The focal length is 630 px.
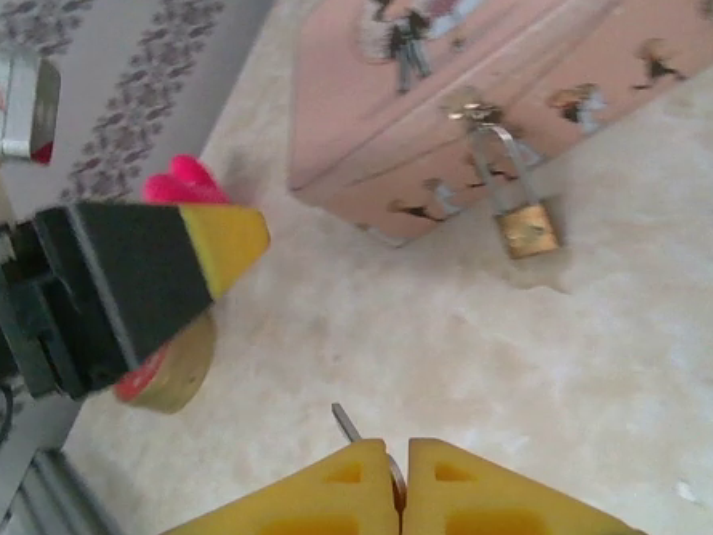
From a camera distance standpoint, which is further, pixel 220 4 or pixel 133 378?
pixel 220 4

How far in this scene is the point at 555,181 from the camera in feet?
1.13

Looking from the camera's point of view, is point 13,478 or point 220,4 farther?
point 220,4

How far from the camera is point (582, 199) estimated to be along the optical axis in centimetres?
32.6

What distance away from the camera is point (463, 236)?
0.38 m

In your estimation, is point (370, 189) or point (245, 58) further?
point (245, 58)

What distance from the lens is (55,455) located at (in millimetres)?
706

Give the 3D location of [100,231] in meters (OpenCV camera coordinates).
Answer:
(-0.083, -0.012, 0.207)

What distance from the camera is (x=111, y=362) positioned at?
0.22 metres

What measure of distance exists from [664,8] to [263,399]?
35.4 centimetres

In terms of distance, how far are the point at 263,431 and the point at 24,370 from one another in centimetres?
24.4

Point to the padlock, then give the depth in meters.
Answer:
(529,229), 0.321 meters

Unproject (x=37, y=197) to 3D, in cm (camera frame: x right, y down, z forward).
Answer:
(-35.5, -7.8, 71.4)

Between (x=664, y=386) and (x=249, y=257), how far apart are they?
179 mm

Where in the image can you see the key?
(345, 425)

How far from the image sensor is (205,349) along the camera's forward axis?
21.28 inches

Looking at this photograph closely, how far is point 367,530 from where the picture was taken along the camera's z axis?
6.8 cm

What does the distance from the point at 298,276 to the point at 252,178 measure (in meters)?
0.17

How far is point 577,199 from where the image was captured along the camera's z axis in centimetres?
32.9
